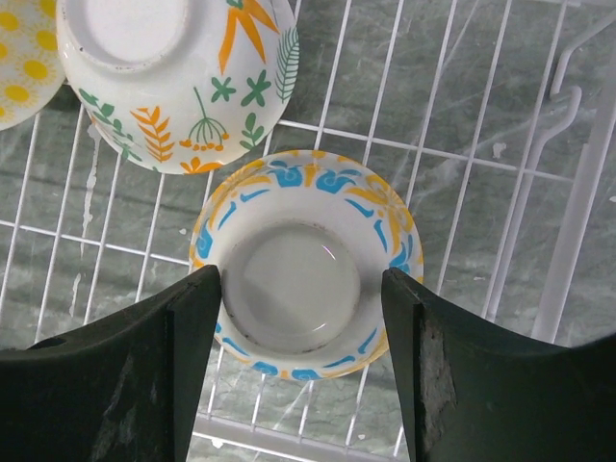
Query: Estimate the camera's range to the spot at pixel (450, 43). Answer in a sentence.
Result: The spot at pixel (450, 43) sits about 23.3 cm away.
Query: The spot at pixel (43, 243) — depth? Answer in a sentence.
Result: It's 26.1 cm away.
Query: Between the spot at pixel (346, 349) and the spot at pixel (2, 286), how far is it? Tell me briefly.
Result: Best guess: 26.1 cm.
